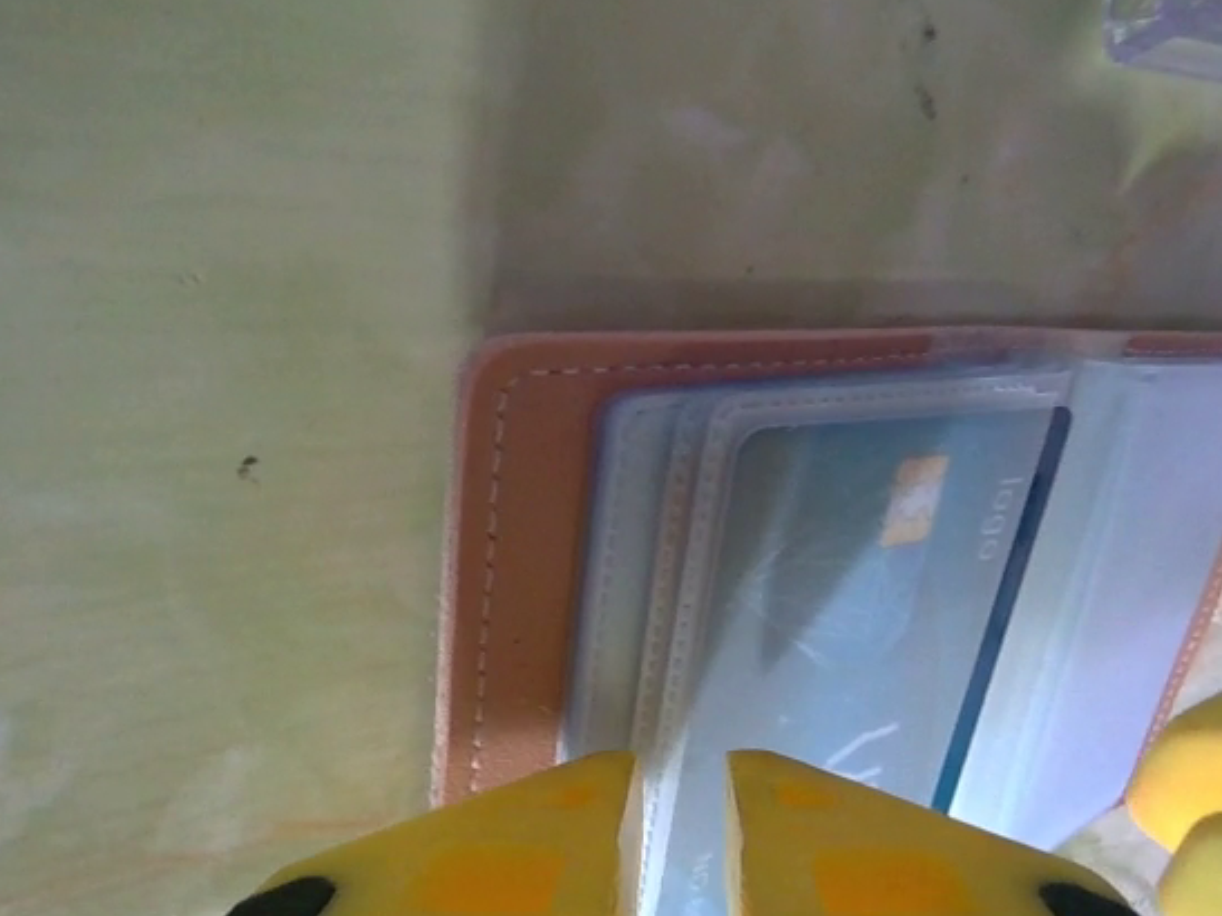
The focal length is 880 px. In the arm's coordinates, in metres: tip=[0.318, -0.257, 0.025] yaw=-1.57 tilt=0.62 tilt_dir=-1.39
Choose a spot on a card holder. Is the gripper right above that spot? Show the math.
Card holder: at (517, 577)
Spot straight below the gripper: (679, 735)
Gap right in the picture ≈ -0.015 m
Gap up in the picture ≈ 0.022 m
Picture right, in the arm's axes = (cos(yaw), sin(yaw)) = (cos(-1.57), sin(-1.57)) = (0.001, -1.000)
Picture up, in the arm's axes = (-sin(yaw), cos(yaw)) = (1.000, 0.001)
Move = gap right × picture right + gap up × picture up = -0.015 × (0.001, -1.000) + 0.022 × (1.000, 0.001) = (0.022, 0.015) m
Goal = tip + move = (0.318, -0.257) + (0.022, 0.015) = (0.340, -0.242) m
Distance to move = √(0.022² + 0.015²) = 0.027 m
Lined up (within 0.02 m)? 0.027 ≥ 0.02, so no
